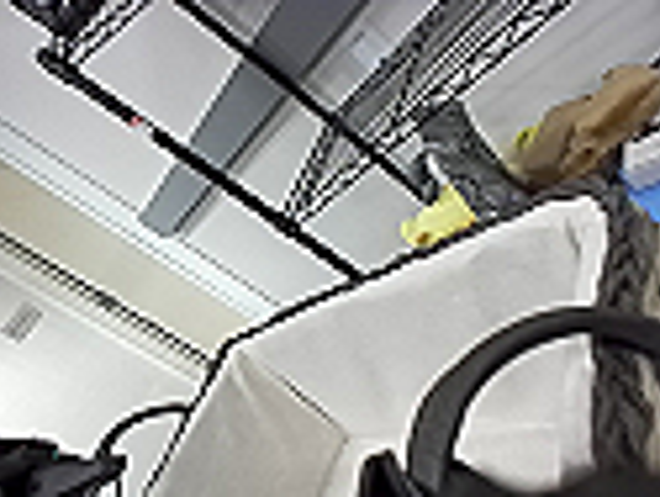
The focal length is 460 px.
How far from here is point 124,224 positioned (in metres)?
1.716

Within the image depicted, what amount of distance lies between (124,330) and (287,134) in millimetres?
2028

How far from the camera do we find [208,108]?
118.3 centimetres

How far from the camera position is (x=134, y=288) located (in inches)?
108.10

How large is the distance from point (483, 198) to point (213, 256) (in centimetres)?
118.9

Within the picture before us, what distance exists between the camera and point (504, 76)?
2.961ft

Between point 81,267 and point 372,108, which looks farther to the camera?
point 81,267

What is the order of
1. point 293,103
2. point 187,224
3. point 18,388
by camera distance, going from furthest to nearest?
point 18,388
point 187,224
point 293,103

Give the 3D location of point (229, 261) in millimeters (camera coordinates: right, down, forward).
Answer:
(-374, 49, 1723)

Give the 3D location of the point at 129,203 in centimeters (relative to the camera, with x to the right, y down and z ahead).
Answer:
(-70.5, -15.8, 162.3)

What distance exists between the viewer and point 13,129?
1.524m

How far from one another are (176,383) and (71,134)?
1.844m

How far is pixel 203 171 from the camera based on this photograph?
0.820m

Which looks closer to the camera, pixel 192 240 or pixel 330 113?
pixel 330 113

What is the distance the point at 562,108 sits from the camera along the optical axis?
33.19 inches

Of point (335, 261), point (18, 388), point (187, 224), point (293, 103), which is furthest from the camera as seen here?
point (18, 388)

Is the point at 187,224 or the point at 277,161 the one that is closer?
the point at 277,161

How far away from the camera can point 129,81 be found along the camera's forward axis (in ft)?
3.970

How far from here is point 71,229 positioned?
2616 mm

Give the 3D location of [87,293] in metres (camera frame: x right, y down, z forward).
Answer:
(-1.394, 0.258, 2.642)

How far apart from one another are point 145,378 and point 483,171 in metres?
2.609

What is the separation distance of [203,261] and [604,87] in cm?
140.8

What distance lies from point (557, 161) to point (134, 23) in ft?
3.150
